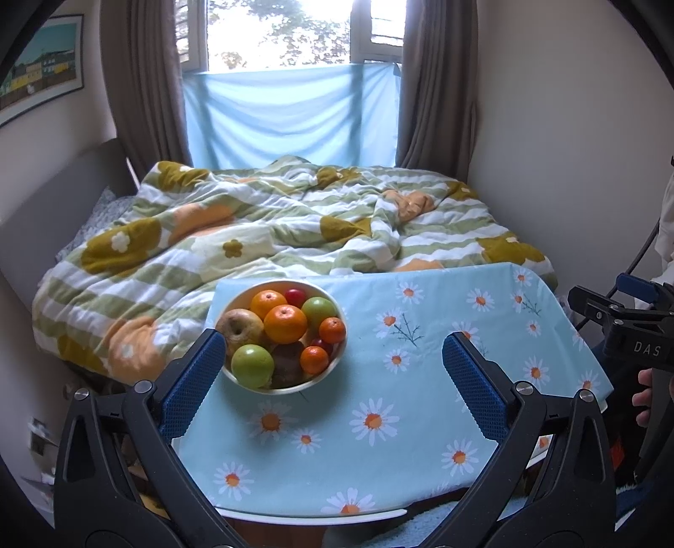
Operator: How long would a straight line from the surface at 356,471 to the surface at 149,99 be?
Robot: approx 66.2 in
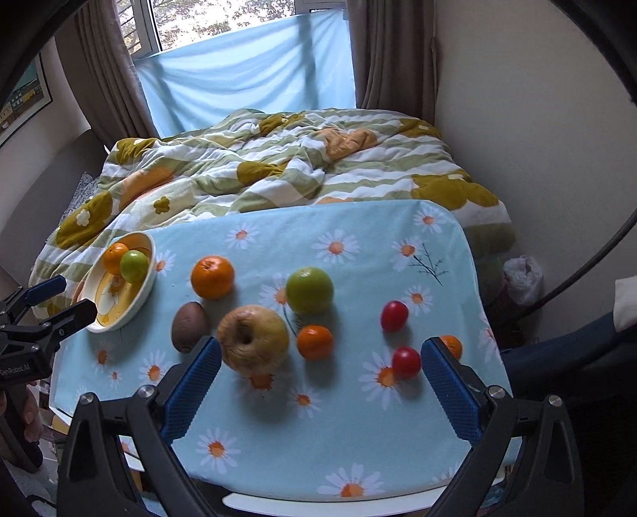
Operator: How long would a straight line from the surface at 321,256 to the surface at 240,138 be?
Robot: approx 36.2 in
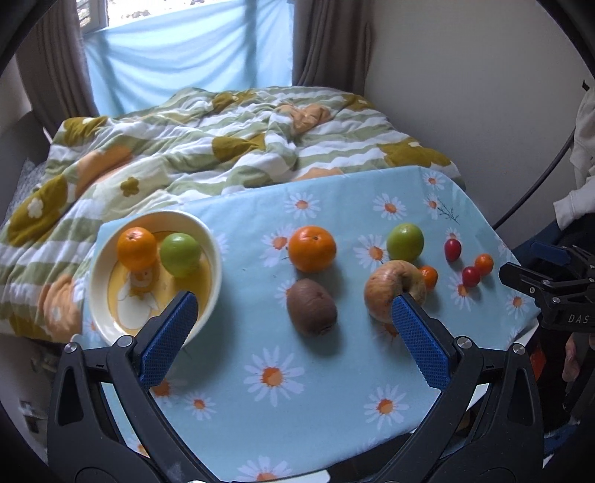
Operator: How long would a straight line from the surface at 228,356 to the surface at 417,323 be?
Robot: approx 8.2 in
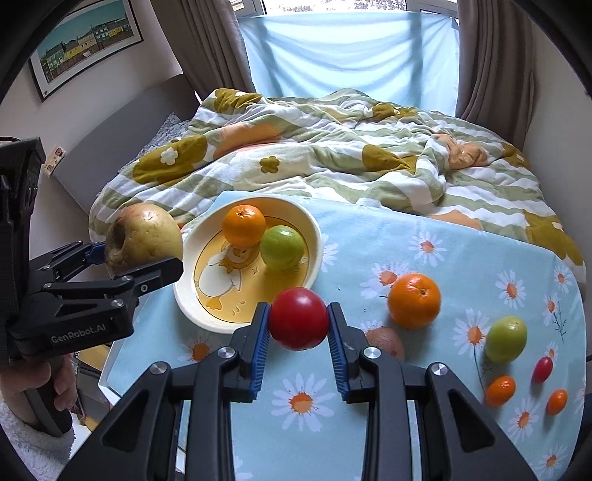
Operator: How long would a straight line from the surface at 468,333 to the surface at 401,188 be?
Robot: approx 14.9 in
